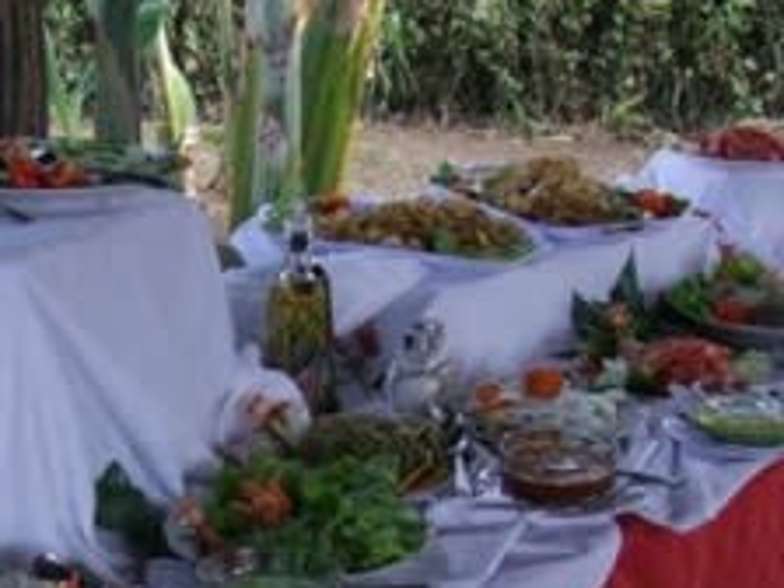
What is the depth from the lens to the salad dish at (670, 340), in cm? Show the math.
Edge pixels: (572, 307), (775, 366)
Physical size across the line of sight ≈ 28.0 cm
Apparent size = sqrt((775 - 572)^2 + (366 - 307)^2) = 211 px
Focal length ≈ 1590 px
Depth = focal length * physical size / apparent size = 1590 * 28.0 / 211 = 211.0 cm
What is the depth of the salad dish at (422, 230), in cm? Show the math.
Edge pixels: (312, 215), (531, 239)
Physical size across the line of sight ≈ 31.2 cm
Apparent size = sqrt((531 - 312)^2 + (239 - 215)^2) = 220 px
Depth = focal length * physical size / apparent size = 1590 * 31.2 / 220 = 225.5 cm
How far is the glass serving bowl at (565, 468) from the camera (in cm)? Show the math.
Edge pixels: (500, 468), (617, 468)
Physical size across the line of sight ≈ 12.1 cm
Apparent size = 617 - 500 = 117 px
Depth = focal length * physical size / apparent size = 1590 * 12.1 / 117 = 164.4 cm
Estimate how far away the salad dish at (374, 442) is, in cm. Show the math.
Edge pixels: (309, 427), (451, 470)
Physical size across the line of sight ≈ 16.0 cm
Apparent size = sqrt((451 - 309)^2 + (470 - 427)^2) = 148 px
Depth = focal length * physical size / apparent size = 1590 * 16.0 / 148 = 171.9 cm
